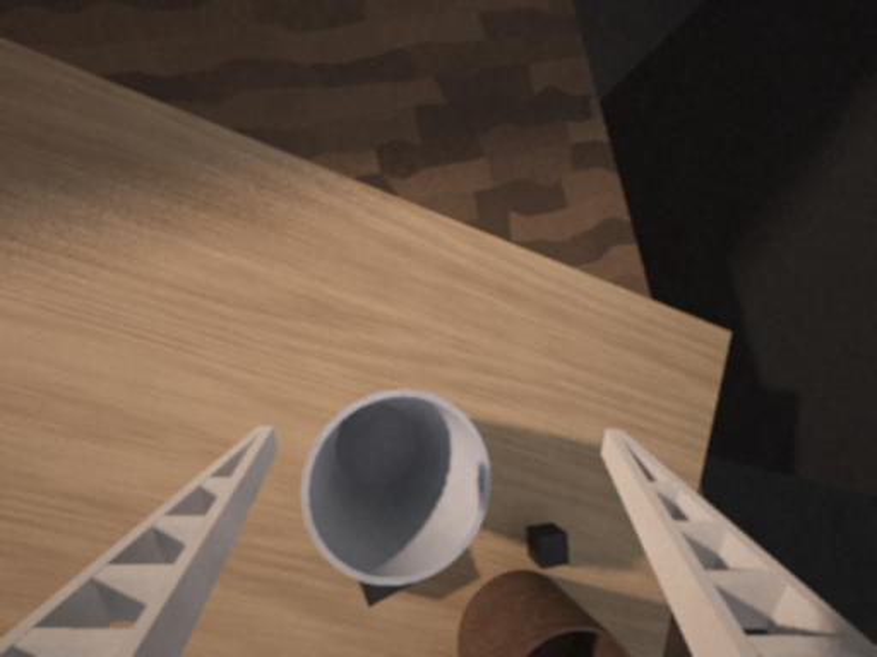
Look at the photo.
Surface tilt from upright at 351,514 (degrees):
7
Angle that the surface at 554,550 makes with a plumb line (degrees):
90
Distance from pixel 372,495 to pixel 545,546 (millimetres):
116
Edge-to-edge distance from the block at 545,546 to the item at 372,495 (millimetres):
87
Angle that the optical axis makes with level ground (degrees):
75
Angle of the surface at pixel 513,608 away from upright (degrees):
1
